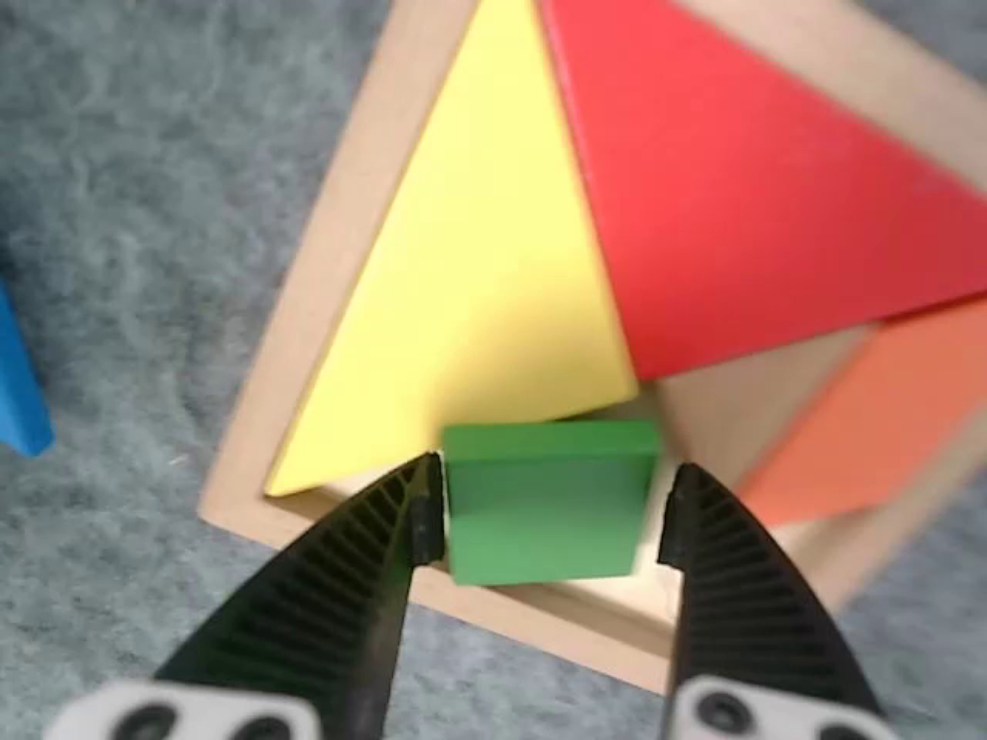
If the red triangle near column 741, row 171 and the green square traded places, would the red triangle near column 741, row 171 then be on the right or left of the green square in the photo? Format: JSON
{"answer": "left"}
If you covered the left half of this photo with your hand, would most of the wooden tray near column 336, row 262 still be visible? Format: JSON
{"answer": "no"}
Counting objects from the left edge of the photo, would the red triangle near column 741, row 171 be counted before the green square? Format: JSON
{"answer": "no"}
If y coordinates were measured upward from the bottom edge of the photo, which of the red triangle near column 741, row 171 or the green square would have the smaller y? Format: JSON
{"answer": "the green square"}
